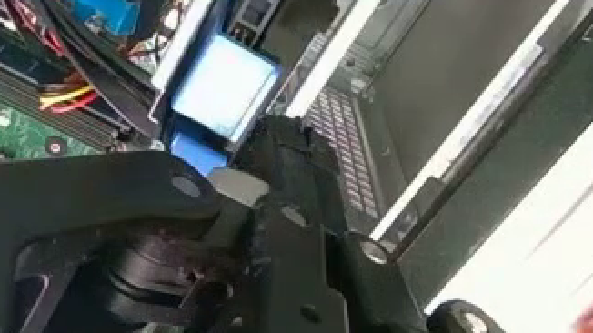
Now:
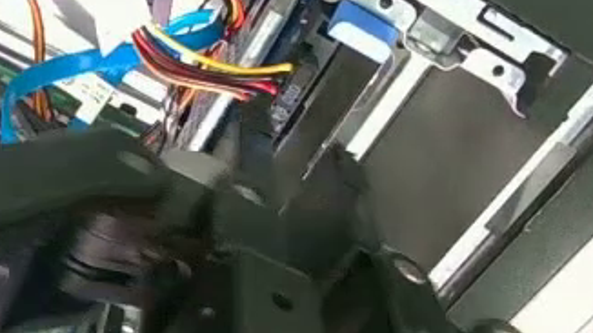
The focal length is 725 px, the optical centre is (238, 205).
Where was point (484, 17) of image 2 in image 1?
out of view
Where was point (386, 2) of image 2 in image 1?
out of view
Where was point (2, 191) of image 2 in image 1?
on the gripper
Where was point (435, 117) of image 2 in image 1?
out of view
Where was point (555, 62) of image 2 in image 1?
out of view
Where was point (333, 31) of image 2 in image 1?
out of view
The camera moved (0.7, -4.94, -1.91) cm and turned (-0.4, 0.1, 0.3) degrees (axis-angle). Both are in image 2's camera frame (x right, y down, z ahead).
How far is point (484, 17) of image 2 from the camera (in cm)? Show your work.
Same point in image 1: out of view, so can't triangulate
Depth ≈ 17.3 cm
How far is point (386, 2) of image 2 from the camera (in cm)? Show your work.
Same point in image 1: out of view, so can't triangulate
Depth ≈ 18.4 cm
